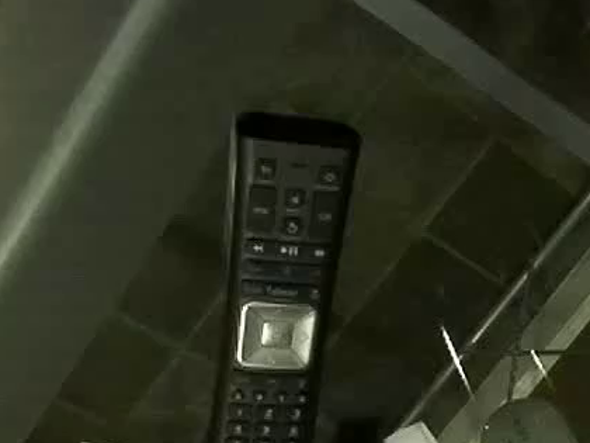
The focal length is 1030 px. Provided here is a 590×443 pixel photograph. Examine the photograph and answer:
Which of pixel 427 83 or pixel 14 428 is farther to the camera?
pixel 14 428

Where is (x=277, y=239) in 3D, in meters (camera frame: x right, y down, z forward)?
(-0.007, 0.008, 0.451)

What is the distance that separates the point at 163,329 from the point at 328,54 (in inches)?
5.96

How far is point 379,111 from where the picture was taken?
47.2cm

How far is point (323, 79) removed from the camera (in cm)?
46.3

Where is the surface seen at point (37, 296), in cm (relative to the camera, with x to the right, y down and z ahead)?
(-11.5, 3.5, 49.3)

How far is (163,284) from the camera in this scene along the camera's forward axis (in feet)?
1.62

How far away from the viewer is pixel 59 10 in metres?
0.44

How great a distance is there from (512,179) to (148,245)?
0.17 metres

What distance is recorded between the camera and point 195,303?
1.634 ft

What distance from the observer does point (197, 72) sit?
1.493 ft

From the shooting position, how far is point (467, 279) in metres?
0.51

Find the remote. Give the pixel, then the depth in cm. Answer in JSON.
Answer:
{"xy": [281, 291], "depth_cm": 46.0}

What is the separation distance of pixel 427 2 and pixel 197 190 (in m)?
0.13

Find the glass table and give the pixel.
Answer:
[3,269]

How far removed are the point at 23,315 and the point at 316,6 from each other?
7.64 inches

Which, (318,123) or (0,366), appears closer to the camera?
(318,123)

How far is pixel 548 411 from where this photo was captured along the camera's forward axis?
507 millimetres
